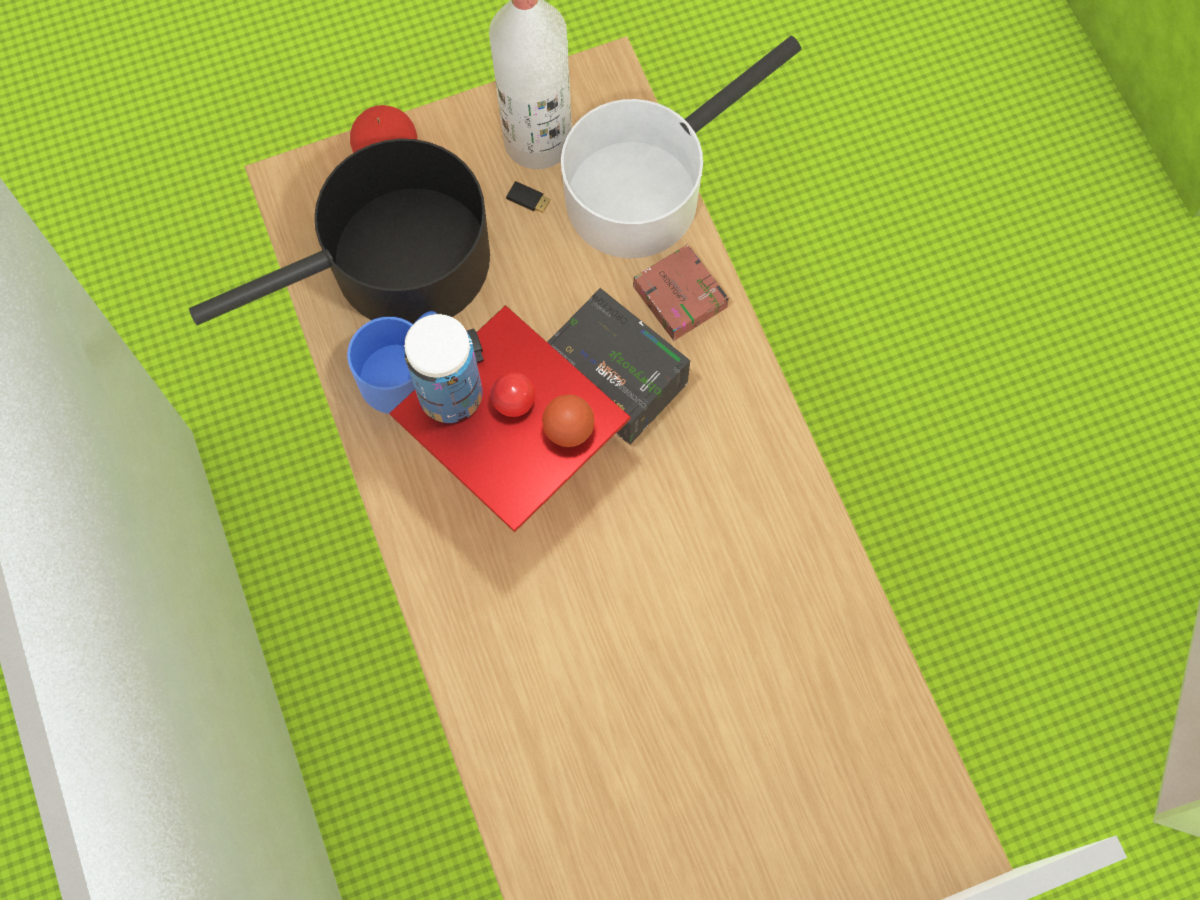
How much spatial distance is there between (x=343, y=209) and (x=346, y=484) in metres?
0.798

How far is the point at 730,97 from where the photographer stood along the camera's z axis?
6.160ft

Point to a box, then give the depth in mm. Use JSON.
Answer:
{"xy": [623, 360], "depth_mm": 1797}

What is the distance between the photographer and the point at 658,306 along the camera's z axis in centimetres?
186.8

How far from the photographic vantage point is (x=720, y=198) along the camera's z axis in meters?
2.786

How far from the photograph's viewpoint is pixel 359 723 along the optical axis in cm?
248.1

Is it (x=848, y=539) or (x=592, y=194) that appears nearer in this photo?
(x=848, y=539)

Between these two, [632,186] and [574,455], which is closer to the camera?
[574,455]

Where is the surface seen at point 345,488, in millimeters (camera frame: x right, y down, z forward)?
(-428, 65, 2613)

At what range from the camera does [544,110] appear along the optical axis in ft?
6.036

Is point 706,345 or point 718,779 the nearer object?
point 718,779

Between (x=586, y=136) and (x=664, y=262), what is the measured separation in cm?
18.8

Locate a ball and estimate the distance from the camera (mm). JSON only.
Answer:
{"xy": [568, 420], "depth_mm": 1658}

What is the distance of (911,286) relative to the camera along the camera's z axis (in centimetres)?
272.4

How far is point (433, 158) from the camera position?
187.6 cm

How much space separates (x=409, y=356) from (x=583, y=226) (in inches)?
15.51

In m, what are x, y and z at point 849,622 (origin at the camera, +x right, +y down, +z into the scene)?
(0.284, 0.196, 1.767)

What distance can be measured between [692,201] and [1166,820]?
1254mm

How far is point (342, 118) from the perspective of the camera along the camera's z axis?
9.350ft
